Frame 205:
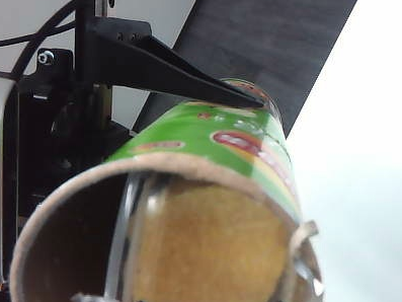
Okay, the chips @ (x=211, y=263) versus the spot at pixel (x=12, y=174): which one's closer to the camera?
the chips @ (x=211, y=263)

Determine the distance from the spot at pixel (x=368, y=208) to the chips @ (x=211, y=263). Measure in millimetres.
352 mm

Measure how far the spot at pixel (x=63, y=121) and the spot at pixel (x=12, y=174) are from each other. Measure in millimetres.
68 mm

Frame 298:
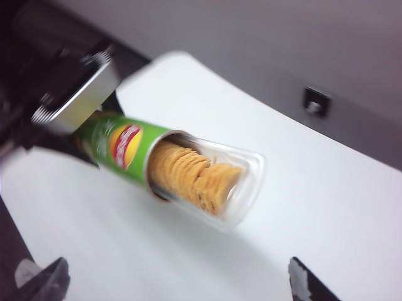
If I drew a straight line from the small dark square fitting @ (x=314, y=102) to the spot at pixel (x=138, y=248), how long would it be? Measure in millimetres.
721 mm

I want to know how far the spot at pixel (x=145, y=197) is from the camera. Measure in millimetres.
454 mm

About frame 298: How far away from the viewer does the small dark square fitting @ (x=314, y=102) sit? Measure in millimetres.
898 mm

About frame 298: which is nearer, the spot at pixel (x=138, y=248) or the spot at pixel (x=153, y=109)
the spot at pixel (x=138, y=248)

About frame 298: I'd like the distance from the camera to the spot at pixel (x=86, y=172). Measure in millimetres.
508 mm

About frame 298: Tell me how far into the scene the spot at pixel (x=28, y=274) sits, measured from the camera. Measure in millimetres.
404 mm

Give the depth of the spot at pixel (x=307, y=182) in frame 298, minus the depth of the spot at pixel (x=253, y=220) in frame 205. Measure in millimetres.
286 mm

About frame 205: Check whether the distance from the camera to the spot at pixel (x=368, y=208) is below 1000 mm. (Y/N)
Y

